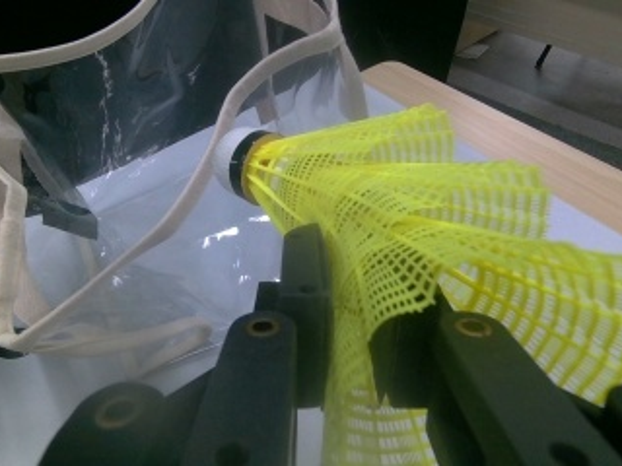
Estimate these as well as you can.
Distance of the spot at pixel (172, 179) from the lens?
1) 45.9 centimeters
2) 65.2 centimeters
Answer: 1
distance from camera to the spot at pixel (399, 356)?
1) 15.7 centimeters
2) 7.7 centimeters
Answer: 2
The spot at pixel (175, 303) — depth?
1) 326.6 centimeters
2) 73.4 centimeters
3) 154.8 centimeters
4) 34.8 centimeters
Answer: 4
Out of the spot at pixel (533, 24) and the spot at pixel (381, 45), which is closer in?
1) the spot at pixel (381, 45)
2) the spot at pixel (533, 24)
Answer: 1
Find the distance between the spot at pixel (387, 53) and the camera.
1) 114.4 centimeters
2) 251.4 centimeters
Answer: 1
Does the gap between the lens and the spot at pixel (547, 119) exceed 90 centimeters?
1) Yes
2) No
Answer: 1
